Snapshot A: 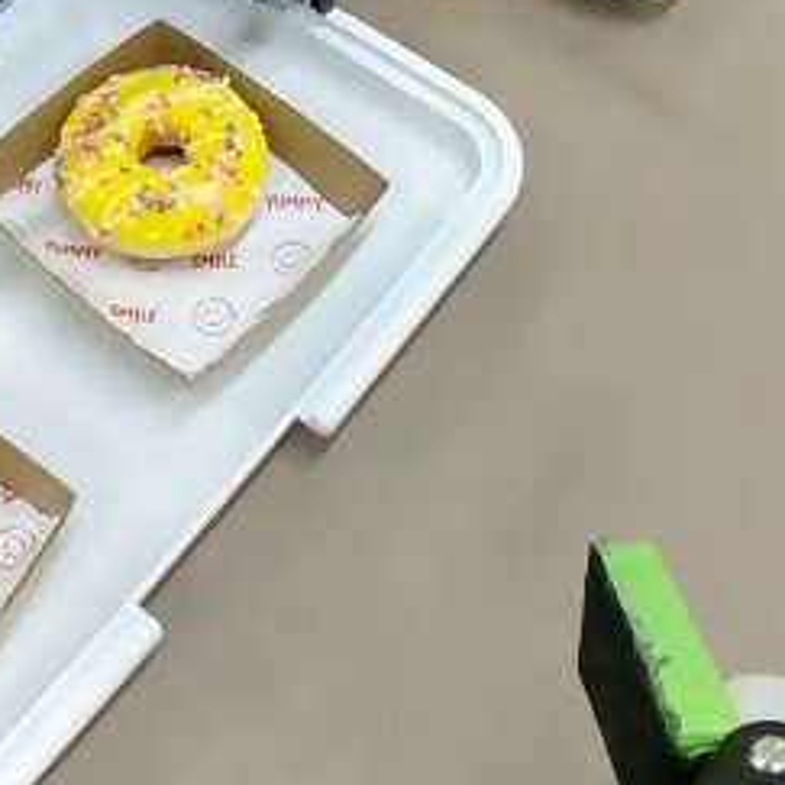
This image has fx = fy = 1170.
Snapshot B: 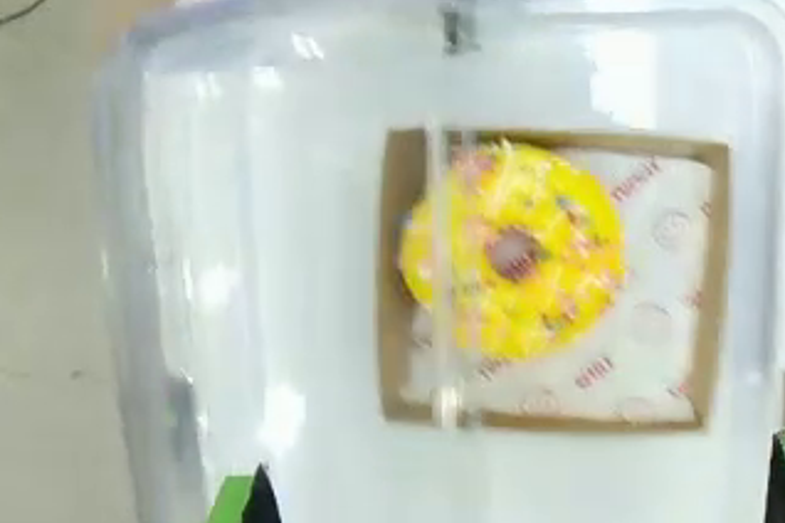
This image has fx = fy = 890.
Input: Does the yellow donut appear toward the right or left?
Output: right
